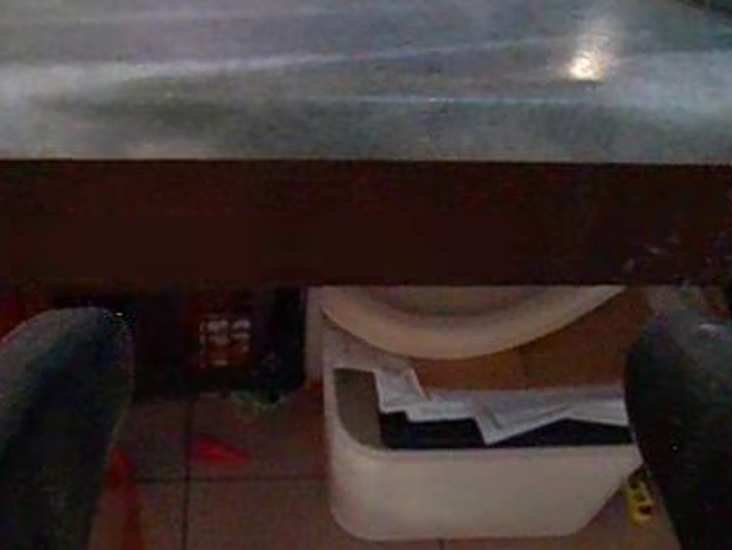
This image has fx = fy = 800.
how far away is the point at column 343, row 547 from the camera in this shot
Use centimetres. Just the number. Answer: 82.7
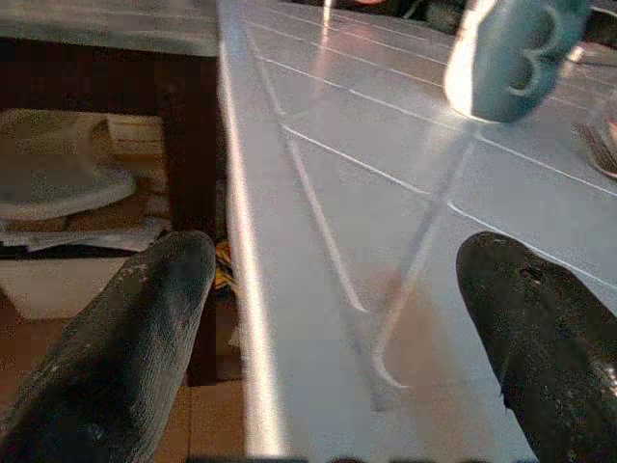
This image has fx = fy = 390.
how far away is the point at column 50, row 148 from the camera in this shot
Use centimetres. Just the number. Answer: 83.9
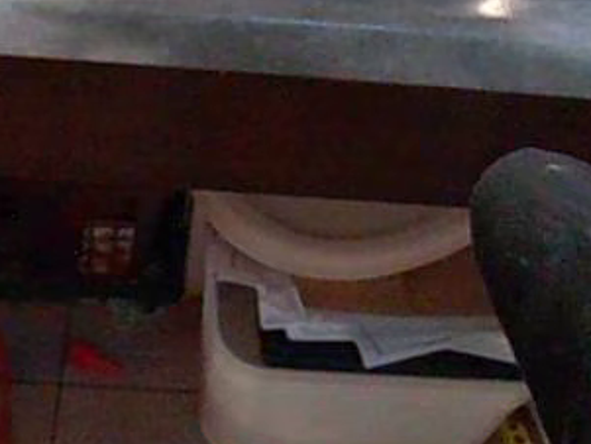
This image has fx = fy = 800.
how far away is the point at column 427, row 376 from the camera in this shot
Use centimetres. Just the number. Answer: 78.3
